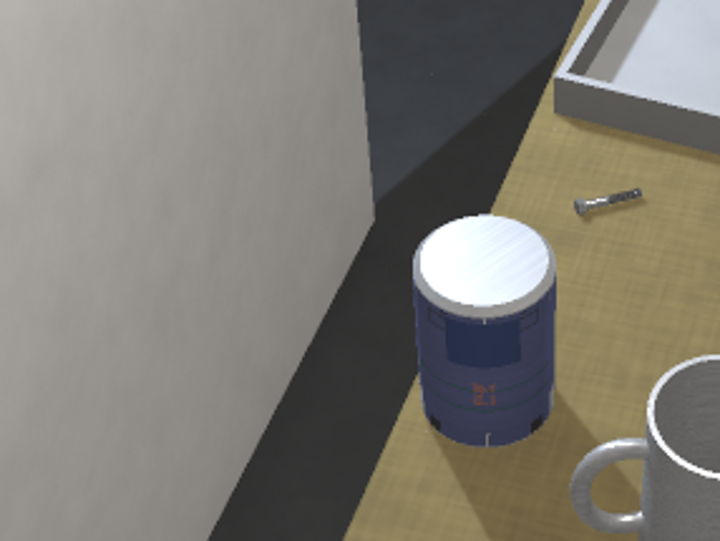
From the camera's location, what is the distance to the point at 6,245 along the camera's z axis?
47.48 inches

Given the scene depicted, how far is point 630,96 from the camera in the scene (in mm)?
1067

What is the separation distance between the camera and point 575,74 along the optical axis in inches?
43.55

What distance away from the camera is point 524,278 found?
2.771 feet

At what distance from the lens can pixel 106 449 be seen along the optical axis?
1.438 m
